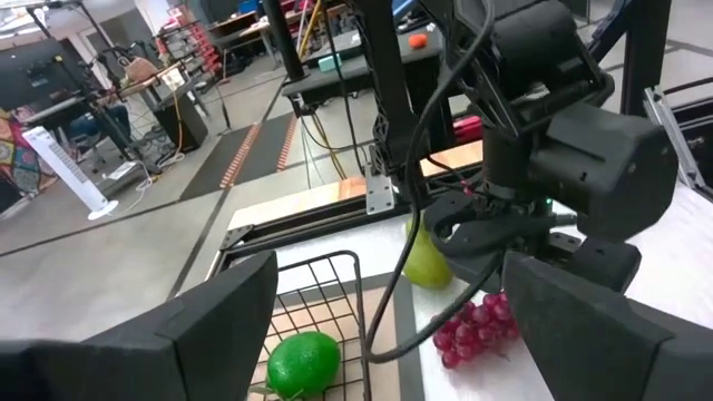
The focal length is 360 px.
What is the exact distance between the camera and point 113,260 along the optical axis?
258.5 cm

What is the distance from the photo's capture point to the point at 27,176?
12.943ft

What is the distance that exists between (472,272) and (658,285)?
0.847 feet

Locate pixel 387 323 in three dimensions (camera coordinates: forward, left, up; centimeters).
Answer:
(45.8, -3.5, -15.2)

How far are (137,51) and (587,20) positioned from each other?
452.4cm

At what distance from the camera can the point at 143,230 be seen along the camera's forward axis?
2803mm

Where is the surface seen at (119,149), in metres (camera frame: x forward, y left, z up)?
(3.597, 2.412, 0.543)

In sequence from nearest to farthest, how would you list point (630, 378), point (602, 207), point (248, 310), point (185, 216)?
1. point (630, 378)
2. point (248, 310)
3. point (602, 207)
4. point (185, 216)

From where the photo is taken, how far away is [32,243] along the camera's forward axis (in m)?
3.28

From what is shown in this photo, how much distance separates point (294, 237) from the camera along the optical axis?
2.147 feet

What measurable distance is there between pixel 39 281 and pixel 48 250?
0.50 metres

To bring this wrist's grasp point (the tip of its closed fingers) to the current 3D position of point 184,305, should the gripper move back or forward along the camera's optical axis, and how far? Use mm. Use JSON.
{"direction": "back", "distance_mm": 39}

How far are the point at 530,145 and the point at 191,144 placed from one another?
4.15 metres

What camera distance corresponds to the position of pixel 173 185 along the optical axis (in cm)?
332.2

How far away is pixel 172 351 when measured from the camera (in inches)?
2.25

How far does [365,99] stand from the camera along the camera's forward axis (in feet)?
11.58

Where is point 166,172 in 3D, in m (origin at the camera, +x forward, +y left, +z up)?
(3.637, 1.956, 0.321)

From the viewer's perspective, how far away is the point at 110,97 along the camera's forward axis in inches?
139.54

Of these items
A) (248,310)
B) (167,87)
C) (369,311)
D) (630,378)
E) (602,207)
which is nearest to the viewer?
(630,378)

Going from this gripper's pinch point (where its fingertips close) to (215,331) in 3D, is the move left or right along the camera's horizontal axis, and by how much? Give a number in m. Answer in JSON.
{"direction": "left", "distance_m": 0.038}

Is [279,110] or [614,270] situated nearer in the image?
[614,270]

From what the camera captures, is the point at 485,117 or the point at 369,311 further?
the point at 369,311

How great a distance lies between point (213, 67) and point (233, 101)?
0.55 m

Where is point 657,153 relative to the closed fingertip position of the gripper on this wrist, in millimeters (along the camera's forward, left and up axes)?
(79, -148, 46)

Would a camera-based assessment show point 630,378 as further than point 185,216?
No

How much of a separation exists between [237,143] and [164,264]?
5.437 ft

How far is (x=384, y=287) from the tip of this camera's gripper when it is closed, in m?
0.41
